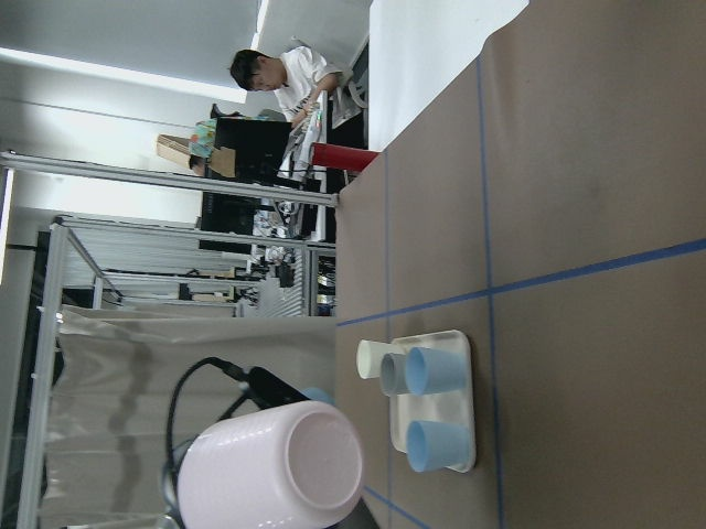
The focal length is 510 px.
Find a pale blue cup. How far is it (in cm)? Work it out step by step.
Pixel: (437, 445)
Opposite edges: (407, 446), (469, 446)
Size in pixels = 469 - 407 = 62 px
Actual size ≈ 9.6 cm
Distance from the camera = focal length × actual size / size in pixels = 510 × 9.6 / 62 = 79.0 cm
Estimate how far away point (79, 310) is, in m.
1.861
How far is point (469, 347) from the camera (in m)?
0.809
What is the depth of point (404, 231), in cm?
108.8
